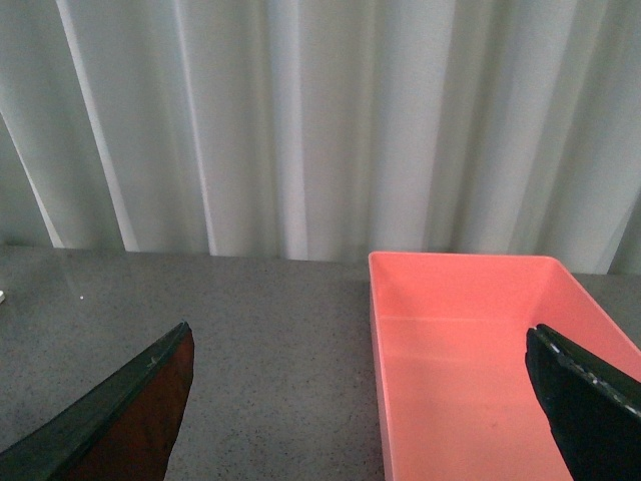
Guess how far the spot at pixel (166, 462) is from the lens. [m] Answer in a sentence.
From where the picture was taken, the spot at pixel (166, 462) is about 0.089 metres away.
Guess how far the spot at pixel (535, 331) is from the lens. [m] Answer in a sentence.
From where the picture was taken, the spot at pixel (535, 331) is about 0.096 metres away.
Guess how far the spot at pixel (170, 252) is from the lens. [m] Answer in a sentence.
From where the picture was taken, the spot at pixel (170, 252) is about 0.759 metres away.
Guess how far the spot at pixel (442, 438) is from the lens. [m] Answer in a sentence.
From where the picture was taken, the spot at pixel (442, 438) is about 0.393 metres away.
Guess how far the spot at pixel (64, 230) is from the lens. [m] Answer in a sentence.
From where the picture was taken, the spot at pixel (64, 230) is about 0.725 metres away.
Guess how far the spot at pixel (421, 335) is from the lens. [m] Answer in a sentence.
From where the picture was taken, the spot at pixel (421, 335) is about 0.526 metres away.
